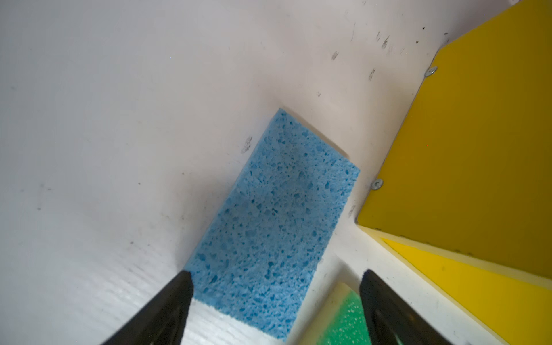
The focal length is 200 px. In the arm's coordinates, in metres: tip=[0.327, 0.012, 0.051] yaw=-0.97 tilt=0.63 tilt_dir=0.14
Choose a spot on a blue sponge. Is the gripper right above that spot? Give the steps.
Blue sponge: pixel (254, 261)
Going straight down, the gripper lands at: (259, 261)
Gap right in the picture ≈ -0.003 m
Gap up in the picture ≈ -0.001 m
Picture right, in the arm's axes = (cos(yaw), sin(yaw)) = (cos(-0.97), sin(-0.97)) = (0.565, -0.825)
Picture up, in the arm's axes = (-sin(yaw), cos(yaw)) = (0.825, 0.565)
Move = gap right × picture right + gap up × picture up = -0.003 × (0.565, -0.825) + (-0.001) × (0.825, 0.565) = (-0.003, 0.002) m
Goal = tip + move = (0.327, 0.012) + (-0.003, 0.002) = (0.324, 0.014) m
Distance to move = √((-0.003)² + 0.002²) = 0.004 m
Lined up (within 0.02 m)? 0.004 < 0.02, so yes
